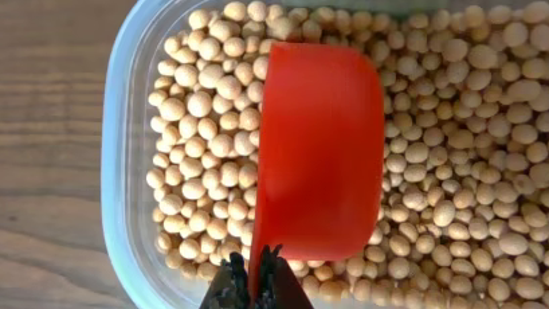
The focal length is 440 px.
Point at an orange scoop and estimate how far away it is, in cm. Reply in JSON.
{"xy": [322, 113], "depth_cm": 10.2}
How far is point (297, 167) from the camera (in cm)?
10.0
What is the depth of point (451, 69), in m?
0.13
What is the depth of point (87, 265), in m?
0.22
